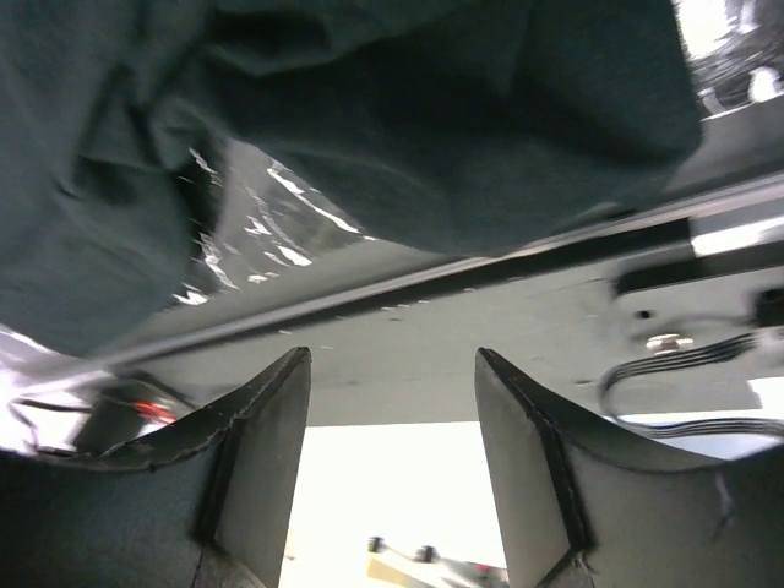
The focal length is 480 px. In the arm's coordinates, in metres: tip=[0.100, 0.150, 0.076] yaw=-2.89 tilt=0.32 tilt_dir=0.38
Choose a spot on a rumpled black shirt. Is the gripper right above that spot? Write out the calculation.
Rumpled black shirt: pixel (368, 110)
Spot straight below the gripper: (445, 217)
Offset right in the picture: about -0.017 m
Offset up in the picture: about 0.061 m
Picture right, in the arm's axes = (cos(yaw), sin(yaw)) = (cos(-2.89), sin(-2.89)) = (-0.969, -0.249)
Picture up, in the arm's axes = (-sin(yaw), cos(yaw)) = (0.249, -0.969)
Move = offset right * picture right + offset up * picture up = -0.017 * (-0.969, -0.249) + 0.061 * (0.249, -0.969) = (0.032, -0.055) m
New position = tip + move = (0.100, 0.150) + (0.032, -0.055) = (0.132, 0.095) m
Distance to move = sqrt(0.032^2 + (-0.055)^2) = 0.064 m
Lined up (within 0.02 m)? 0.064 >= 0.02, so no
